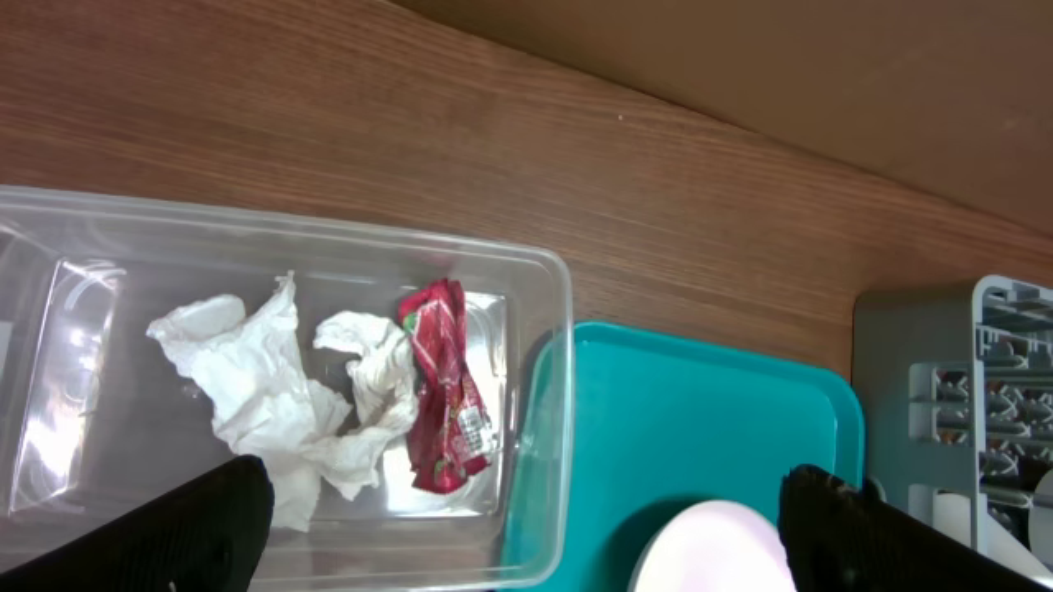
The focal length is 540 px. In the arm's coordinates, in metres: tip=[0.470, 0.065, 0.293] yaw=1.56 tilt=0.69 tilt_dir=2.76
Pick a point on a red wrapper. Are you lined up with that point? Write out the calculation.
Red wrapper: pixel (451, 434)
Spot straight below the gripper: (412, 418)
Offset right in the picture ≈ 0.025 m
Offset up in the picture ≈ -0.011 m
Picture right, in the arm's axes = (cos(yaw), sin(yaw)) = (cos(1.56), sin(1.56)) = (0.011, 1.000)
Picture up, in the arm's axes = (-sin(yaw), cos(yaw)) = (-1.000, 0.011)
Move = offset right × picture right + offset up × picture up = 0.025 × (0.011, 1.000) + (-0.011) × (-1.000, 0.011) = (0.011, 0.025) m
Target = tip + move = (0.470, 0.065) + (0.011, 0.025) = (0.481, 0.090) m
Distance to move = √(0.011² + 0.025²) = 0.027 m
Lined up (within 0.02 m)? 0.027 ≥ 0.02, so no
